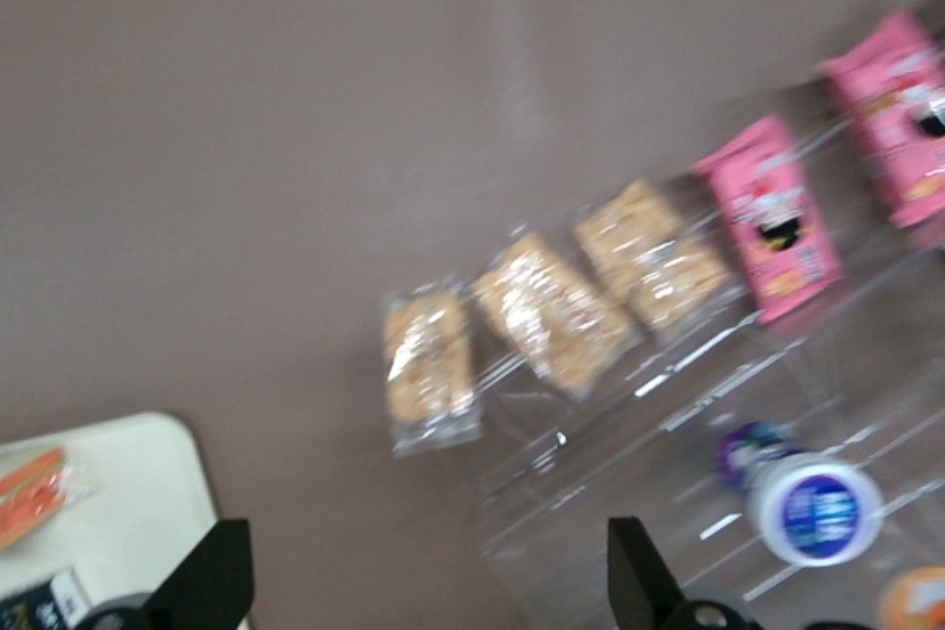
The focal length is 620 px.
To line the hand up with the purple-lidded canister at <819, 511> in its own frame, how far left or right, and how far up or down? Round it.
right by 0.18 m, down by 0.06 m
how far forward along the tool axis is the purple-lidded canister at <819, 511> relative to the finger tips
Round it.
0.14 m
